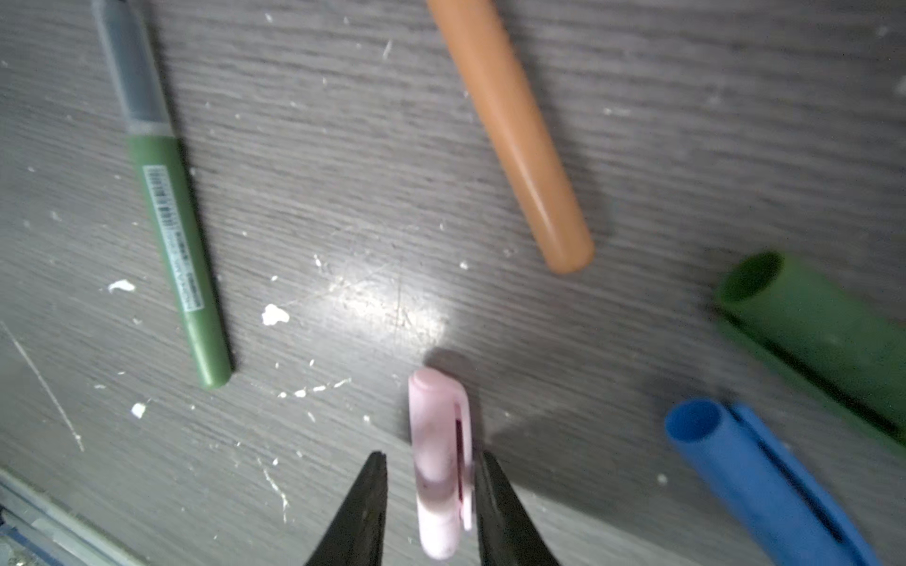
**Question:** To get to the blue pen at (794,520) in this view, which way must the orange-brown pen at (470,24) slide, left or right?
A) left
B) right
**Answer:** B) right

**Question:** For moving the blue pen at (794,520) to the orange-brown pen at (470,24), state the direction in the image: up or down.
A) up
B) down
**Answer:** A) up

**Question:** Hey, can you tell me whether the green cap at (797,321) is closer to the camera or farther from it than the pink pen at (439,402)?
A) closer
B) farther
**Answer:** A) closer

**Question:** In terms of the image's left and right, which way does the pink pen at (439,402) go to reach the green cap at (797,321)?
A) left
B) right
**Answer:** B) right

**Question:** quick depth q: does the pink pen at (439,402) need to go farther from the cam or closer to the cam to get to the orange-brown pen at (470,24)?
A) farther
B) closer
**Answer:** B) closer

